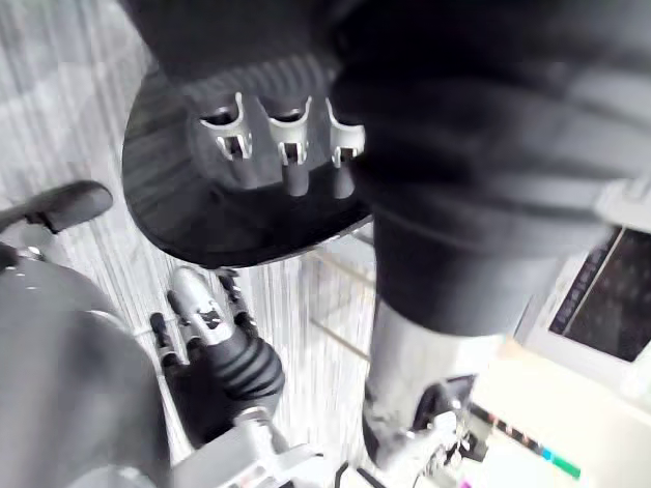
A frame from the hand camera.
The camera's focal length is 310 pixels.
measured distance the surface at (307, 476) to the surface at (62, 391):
13 cm.
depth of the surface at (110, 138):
53 cm.
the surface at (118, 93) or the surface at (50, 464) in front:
The surface at (50, 464).
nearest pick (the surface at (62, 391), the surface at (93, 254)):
The surface at (62, 391).
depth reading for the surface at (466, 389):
8 cm.
